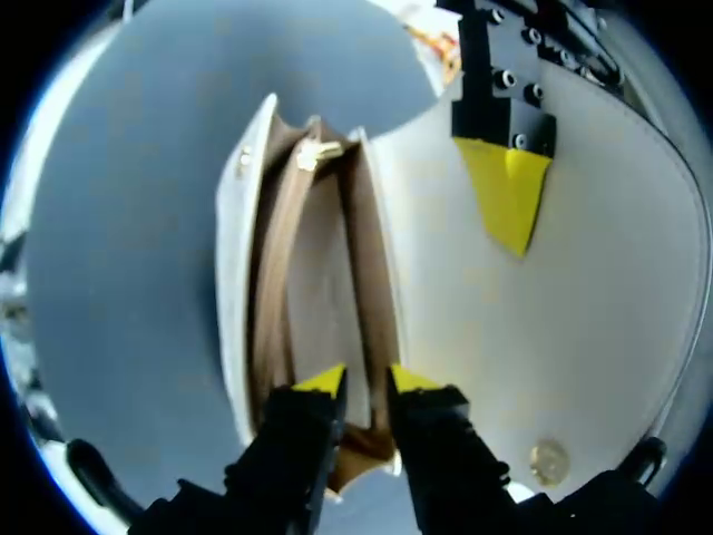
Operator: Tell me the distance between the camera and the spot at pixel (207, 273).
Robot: 16.8 cm
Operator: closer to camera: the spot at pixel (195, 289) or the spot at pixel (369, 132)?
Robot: The spot at pixel (195, 289)
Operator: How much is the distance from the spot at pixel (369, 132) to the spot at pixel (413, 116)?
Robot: 13.3 cm
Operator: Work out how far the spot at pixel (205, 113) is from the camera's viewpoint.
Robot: 15.8 cm
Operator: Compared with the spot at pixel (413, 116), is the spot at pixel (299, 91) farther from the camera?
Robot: No
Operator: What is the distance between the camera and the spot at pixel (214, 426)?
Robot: 15.3 cm
